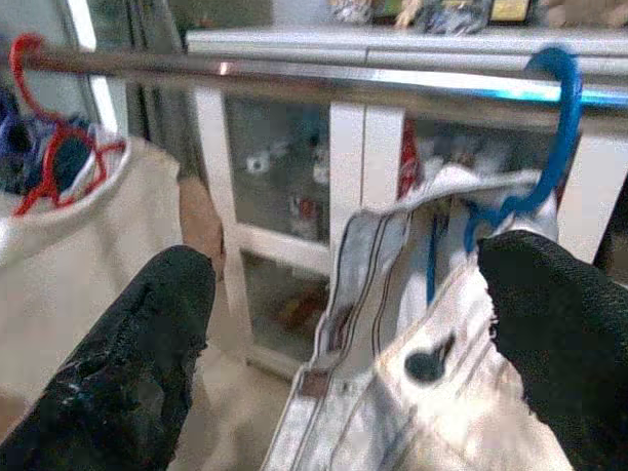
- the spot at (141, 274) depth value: 8 centimeters
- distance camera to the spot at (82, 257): 36 centimeters
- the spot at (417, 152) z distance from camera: 72 centimeters
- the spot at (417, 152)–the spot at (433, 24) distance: 22 centimeters
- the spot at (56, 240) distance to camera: 33 centimeters
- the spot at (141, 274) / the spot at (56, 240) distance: 30 centimeters
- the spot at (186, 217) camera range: 53 centimeters
